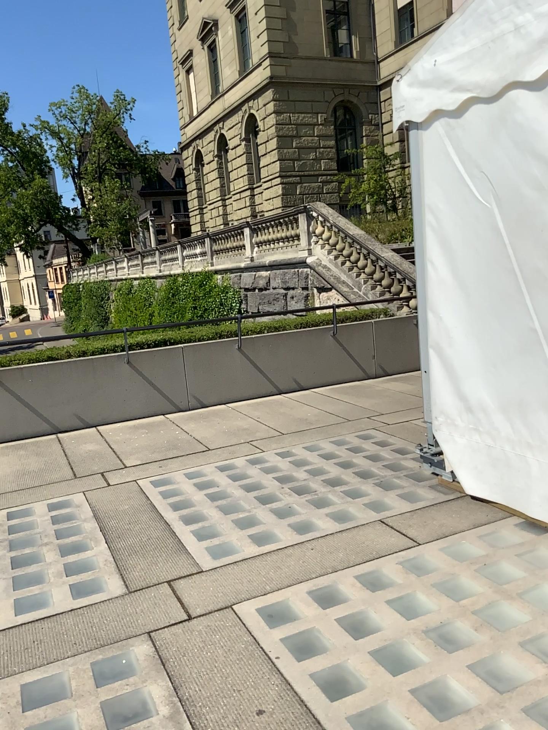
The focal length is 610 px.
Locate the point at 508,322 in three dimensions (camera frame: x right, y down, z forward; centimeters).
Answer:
(133, -20, 343)

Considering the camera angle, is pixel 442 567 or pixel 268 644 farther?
pixel 442 567

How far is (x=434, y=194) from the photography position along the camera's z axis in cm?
384

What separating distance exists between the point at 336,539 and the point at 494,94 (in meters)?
2.62

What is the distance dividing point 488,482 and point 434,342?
3.10ft

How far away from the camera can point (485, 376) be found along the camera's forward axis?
367cm

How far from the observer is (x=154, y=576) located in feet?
10.6

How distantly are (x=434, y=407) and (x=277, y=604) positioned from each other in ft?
5.96

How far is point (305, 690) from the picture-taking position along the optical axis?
2.25 meters

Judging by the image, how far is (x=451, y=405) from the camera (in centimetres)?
395

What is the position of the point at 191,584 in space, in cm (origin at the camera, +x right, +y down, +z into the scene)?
(-42, 117, 311)

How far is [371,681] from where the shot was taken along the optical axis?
227 centimetres

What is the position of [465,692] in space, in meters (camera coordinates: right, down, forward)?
(0.69, 1.21, 2.17)

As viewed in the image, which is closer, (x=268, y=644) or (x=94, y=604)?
(x=268, y=644)

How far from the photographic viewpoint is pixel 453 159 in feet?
11.8

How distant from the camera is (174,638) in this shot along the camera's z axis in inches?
104

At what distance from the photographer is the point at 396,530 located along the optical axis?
353 cm

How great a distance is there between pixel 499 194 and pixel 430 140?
0.67 meters

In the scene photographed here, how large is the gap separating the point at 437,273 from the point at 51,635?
118 inches

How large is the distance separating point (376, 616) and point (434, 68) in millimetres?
3072
